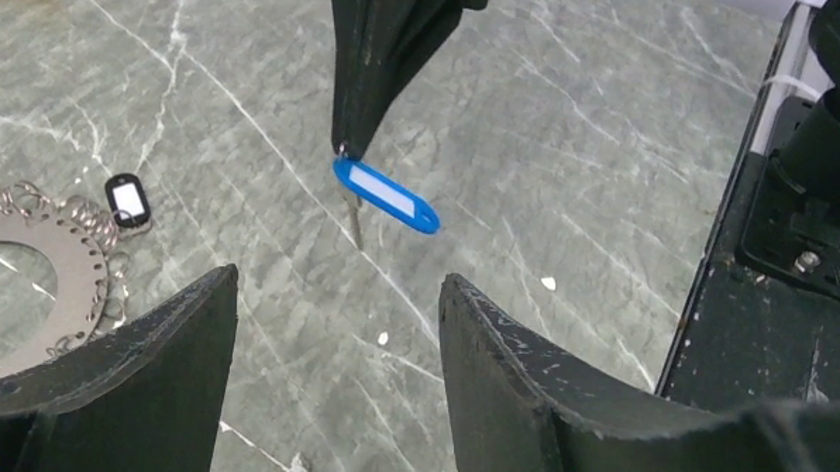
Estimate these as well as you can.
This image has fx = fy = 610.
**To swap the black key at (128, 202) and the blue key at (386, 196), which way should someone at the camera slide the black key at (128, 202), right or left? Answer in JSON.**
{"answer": "right"}

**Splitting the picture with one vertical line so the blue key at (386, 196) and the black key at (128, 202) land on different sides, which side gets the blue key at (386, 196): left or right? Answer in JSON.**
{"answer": "right"}

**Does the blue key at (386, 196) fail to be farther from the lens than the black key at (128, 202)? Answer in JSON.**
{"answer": "yes"}

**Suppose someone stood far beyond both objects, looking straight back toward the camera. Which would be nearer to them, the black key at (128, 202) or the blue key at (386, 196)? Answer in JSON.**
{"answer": "the black key"}

